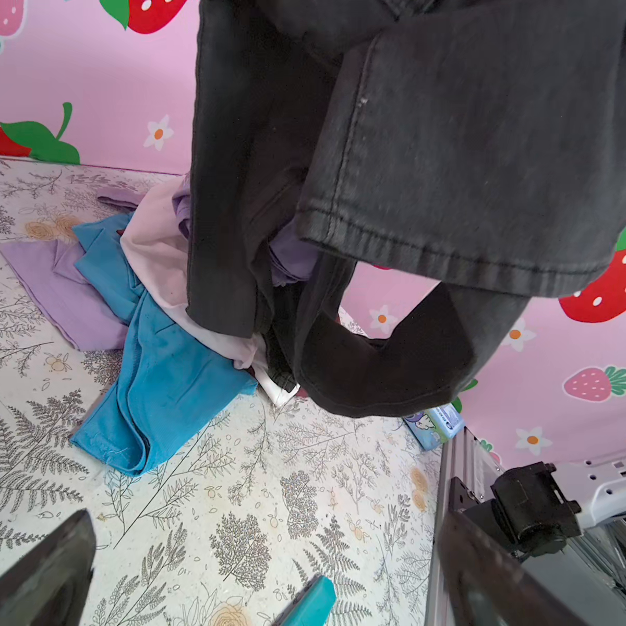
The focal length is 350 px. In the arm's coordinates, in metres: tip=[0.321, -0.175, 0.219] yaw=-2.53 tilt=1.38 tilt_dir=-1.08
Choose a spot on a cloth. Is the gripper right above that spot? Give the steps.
Cloth: pixel (69, 301)
Spot straight below the gripper: below the image
Error right in the image: about -0.111 m
Error up in the image: about 0.253 m
Image right, in the arm's axes = (cos(yaw), sin(yaw)) = (cos(-2.53), sin(-2.53)) = (-0.819, -0.574)
Image up, in the arm's axes = (-sin(yaw), cos(yaw)) = (0.574, -0.819)
Move = error right * image right + error up * image up = -0.111 * (-0.819, -0.574) + 0.253 * (0.574, -0.819) = (0.236, -0.143) m
Goal = tip + move = (0.321, -0.175) + (0.236, -0.143) = (0.557, -0.318) m
Length of the move = sqrt(0.236^2 + (-0.143)^2) = 0.276 m
Lined up (within 0.02 m)? 0.276 >= 0.02, so no
